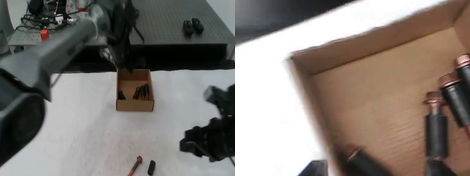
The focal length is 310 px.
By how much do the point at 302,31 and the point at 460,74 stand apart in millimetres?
139

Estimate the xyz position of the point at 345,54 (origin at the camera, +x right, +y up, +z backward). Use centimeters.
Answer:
(-0.6, 2.7, -25.4)

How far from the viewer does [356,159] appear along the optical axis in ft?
0.812

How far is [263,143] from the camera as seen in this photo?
25.8 centimetres

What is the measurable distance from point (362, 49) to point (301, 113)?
0.074 m

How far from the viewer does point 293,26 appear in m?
0.277

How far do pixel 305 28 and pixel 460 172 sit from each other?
0.178 m

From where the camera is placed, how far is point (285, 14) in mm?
279

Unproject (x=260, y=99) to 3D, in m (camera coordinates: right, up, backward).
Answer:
(-0.076, -0.009, -0.265)

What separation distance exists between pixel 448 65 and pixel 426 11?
0.056m

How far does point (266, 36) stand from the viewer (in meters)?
0.275

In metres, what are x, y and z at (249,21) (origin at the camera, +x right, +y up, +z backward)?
(-0.088, 0.057, -0.279)

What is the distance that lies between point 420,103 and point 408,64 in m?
0.036

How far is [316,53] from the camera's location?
238 millimetres

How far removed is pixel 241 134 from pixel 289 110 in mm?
42

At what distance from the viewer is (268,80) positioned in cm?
26.7

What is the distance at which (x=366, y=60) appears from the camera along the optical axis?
268 mm

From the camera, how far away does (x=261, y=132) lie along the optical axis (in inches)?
10.23
